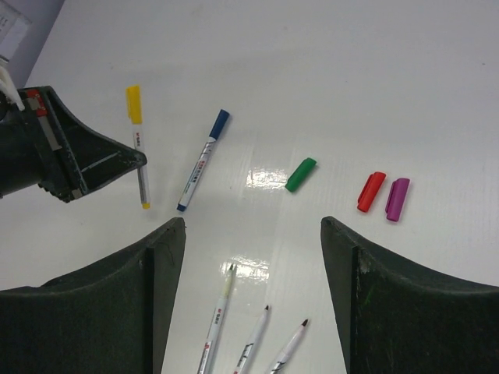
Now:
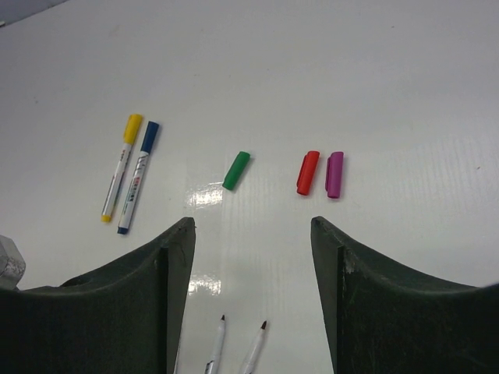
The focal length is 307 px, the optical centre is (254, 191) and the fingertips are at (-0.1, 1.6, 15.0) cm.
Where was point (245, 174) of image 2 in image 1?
[308, 180]
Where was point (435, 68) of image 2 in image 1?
out of view
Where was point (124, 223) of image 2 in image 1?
[184, 201]
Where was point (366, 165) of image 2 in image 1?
[429, 196]
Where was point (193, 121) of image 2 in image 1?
[264, 117]
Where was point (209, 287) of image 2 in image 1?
[257, 277]
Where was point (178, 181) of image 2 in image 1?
[240, 173]
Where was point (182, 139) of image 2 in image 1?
[251, 133]
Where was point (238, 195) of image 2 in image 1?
[298, 198]
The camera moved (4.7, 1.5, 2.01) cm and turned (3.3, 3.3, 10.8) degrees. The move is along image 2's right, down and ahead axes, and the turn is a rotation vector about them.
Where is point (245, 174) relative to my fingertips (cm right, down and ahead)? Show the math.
In image 1: (308, 180)
Lens distortion: small
Corrected for the turn = (308, 180) rotated by (-3.3, -3.3, -10.8) degrees = (289, 189)
Shift in x = 289 − 245 = 44 px
Pixels from centre = 289 − 254 = 35 px
Depth = (focal length × move right − pixels from centre × move ahead) / shift = (307 × 4.7 − 35 × 2.01) / 44 = (1442.9 − 70.35) / 44 = 1372.55 / 44 = 31.2 cm
Right of the camera = (x − centre x) × depth / focal length = (245 − 254) × 31.2 / 307 = -0.9 cm
Down from the camera = (y − centre y) × depth / focal length = (174 − 191) × 31.2 / 307 = -1.7 cm
Offset = (right, down, depth) − fingertips = (-0.9, -1.7, 31.2) − (-0.1, 1.6, 15.0) = (-0.8, -3.3, 16.2) cm
Would closing now pinch that exact spot? no
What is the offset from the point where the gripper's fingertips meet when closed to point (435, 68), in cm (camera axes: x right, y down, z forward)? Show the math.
In image 1: out of view, so can't triangulate
Depth ≈ 27.5 cm
Right of the camera ≈ 16.4 cm
Down from the camera ≈ -11.1 cm
Offset = (right, down, depth) − fingertips = (16.4, -11.1, 27.5) − (-0.1, 1.6, 15.0) = (16.5, -12.7, 12.5) cm
Would closing now pinch that exact spot? no
